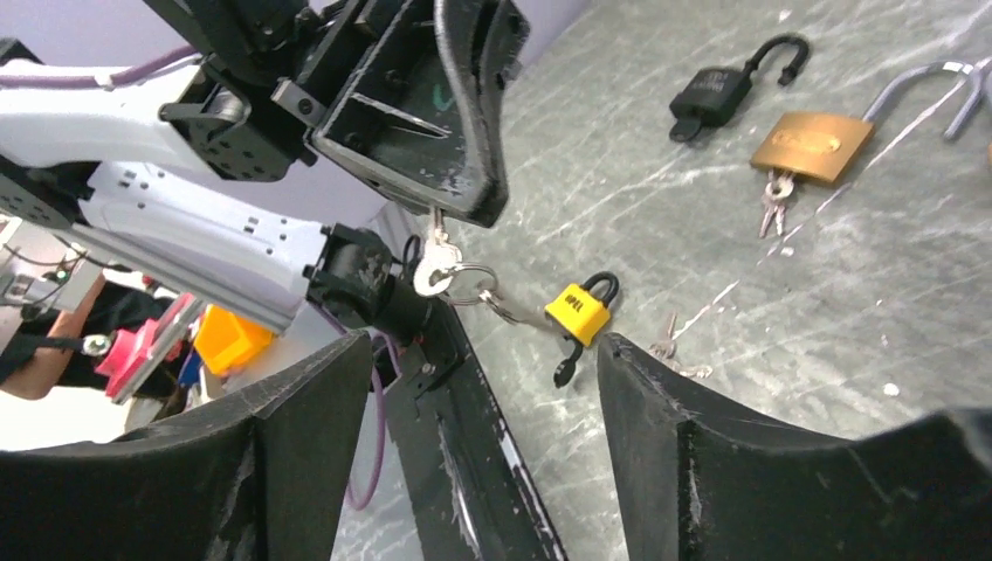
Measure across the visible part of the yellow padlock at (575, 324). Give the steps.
True size ≈ 4.9 cm
Edge pixels: (546, 305), (594, 336)
Size in pixels = sqrt((594 - 546)^2 + (336 - 305)^2) = 57 px
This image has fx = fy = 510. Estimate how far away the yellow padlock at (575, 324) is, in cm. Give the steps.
Depth = focal length * true size / size in pixels = 510 * 4.9 / 57 = 43.8 cm
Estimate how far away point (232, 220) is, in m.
0.464
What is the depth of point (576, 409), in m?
0.404
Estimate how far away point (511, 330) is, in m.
0.496
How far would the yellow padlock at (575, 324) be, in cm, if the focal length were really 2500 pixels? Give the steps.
Depth = focal length * true size / size in pixels = 2500 * 4.9 / 57 = 214.9 cm
